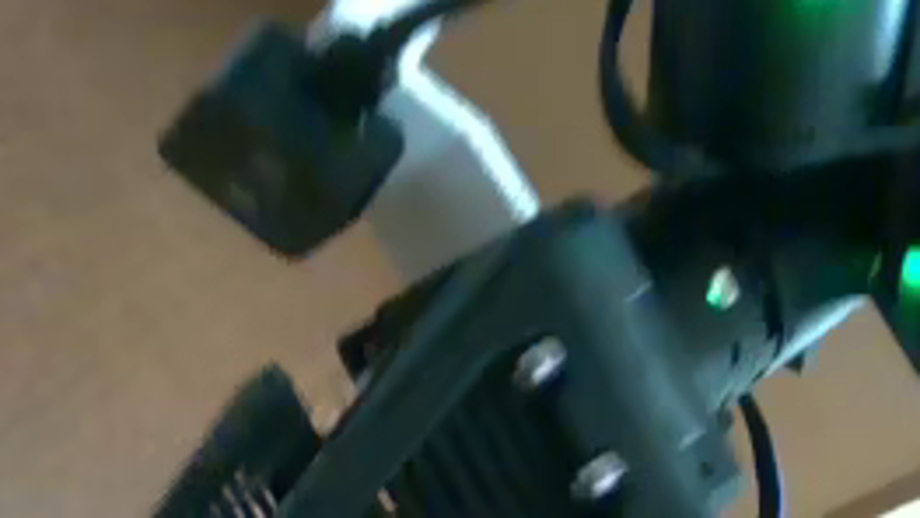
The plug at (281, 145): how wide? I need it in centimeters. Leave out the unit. 3.8
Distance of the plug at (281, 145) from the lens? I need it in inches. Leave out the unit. 9.1
